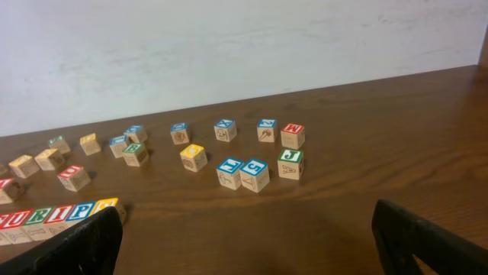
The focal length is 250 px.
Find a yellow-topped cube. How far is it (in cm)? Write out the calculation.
Location: (194, 156)
Edge pixels: (184, 166), (204, 149)
Size in pixels = √((204 - 184)² + (166 - 149)²) = 26 px
True size ≈ 4.4 cm
Depth = focal length · true size / size in pixels = 250 · 4.4 / 26 = 42.3 cm
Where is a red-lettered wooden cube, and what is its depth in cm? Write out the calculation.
Location: (73, 176)
Edge pixels: (68, 168), (81, 188)
Size in pixels = √((81 - 68)² + (188 - 168)²) = 24 px
True size ≈ 4.0 cm
Depth = focal length · true size / size in pixels = 250 · 4.0 / 24 = 41.7 cm
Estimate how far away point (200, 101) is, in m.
0.628
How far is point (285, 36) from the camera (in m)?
0.556
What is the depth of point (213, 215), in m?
0.316
